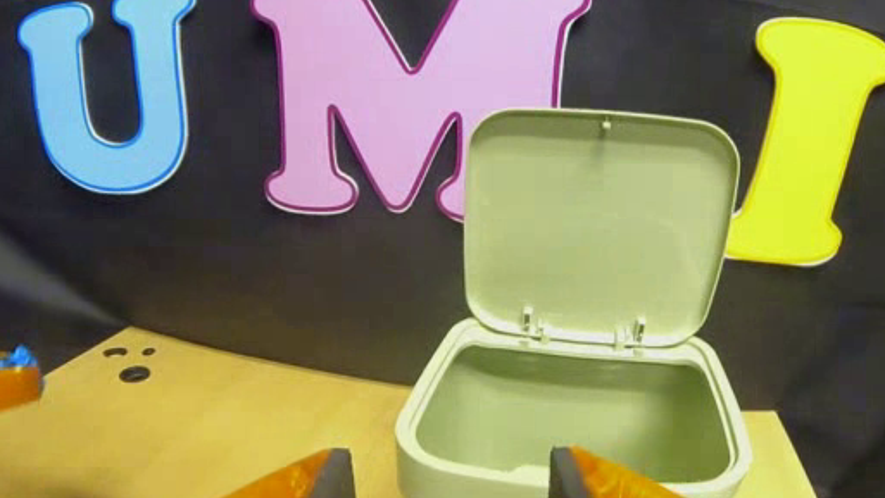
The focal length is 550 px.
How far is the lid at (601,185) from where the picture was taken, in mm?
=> 365 millimetres
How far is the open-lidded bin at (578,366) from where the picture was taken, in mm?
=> 418 millimetres
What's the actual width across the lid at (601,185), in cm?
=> 18.6 centimetres
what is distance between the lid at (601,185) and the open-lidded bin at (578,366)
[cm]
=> 16.6 centimetres
